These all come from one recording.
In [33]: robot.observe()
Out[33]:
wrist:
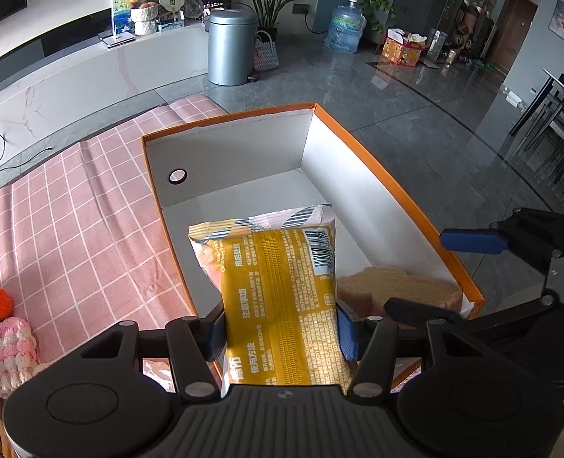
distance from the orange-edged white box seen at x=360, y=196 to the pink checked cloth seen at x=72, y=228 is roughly 36.2 centimetres
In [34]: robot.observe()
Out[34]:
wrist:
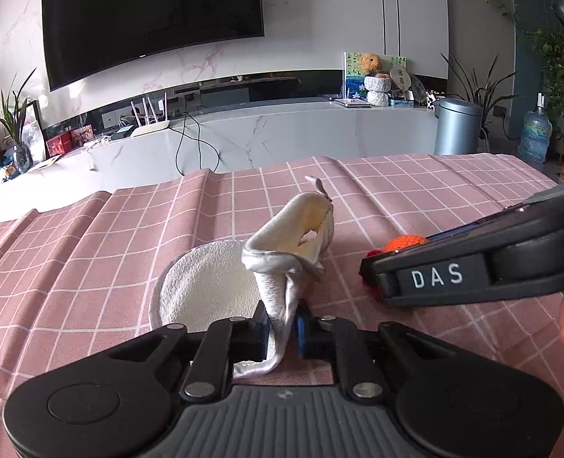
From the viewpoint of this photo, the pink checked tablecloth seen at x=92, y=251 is 25.3 centimetres away.
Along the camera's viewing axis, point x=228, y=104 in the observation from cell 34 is 141.2 centimetres out.
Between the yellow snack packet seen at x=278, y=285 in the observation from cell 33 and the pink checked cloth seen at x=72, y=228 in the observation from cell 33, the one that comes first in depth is the yellow snack packet.
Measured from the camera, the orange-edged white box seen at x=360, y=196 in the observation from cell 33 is 31.7 centimetres away.
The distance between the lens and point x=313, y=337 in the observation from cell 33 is 12.2 centimetres.
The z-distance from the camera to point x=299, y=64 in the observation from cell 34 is 134.2 centimetres.
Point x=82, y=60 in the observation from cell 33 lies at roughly 89.8 centimetres from the camera.
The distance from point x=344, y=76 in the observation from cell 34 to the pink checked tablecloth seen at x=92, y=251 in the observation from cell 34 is 153.3 centimetres.
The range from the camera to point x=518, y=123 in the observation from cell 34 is 166.4 centimetres.
